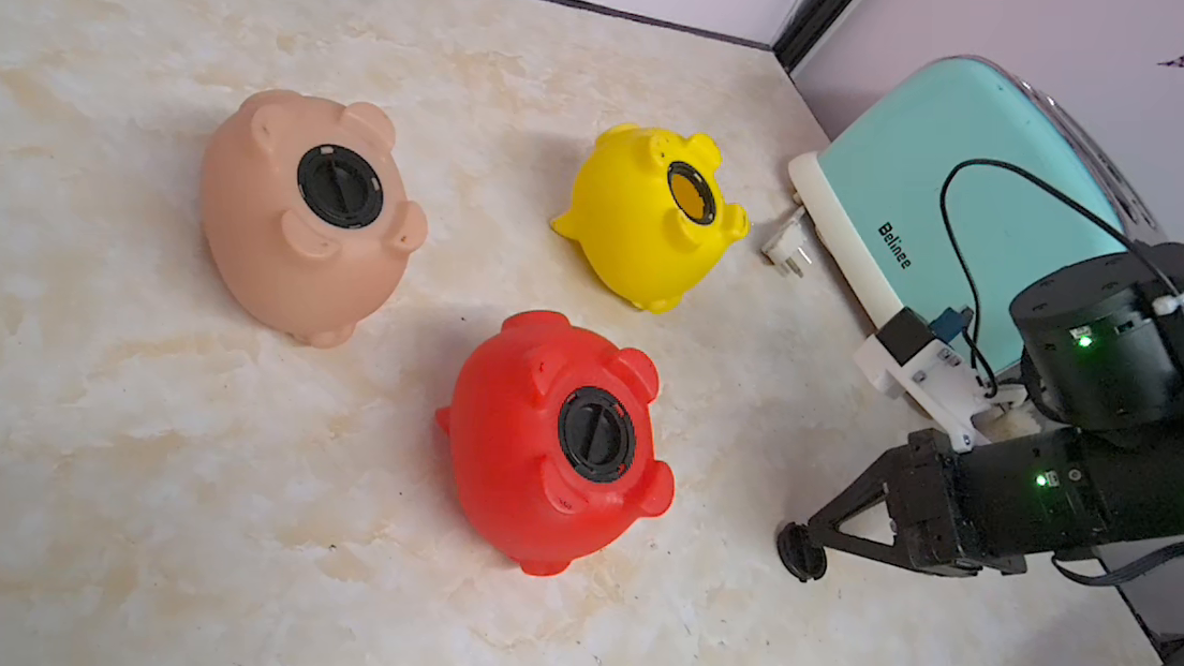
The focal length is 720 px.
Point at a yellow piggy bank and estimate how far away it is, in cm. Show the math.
Location: (650, 217)
Opposite edges: (592, 267), (714, 143)
Apparent size = sqrt((714 - 592)^2 + (267 - 143)^2) = 174 px
Real size: about 11.5 cm
Distance from the camera = focal length * real size / apparent size = 720 * 11.5 / 174 = 47.6 cm
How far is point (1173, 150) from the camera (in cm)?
65.4
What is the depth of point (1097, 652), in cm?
55.3
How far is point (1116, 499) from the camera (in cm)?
34.0
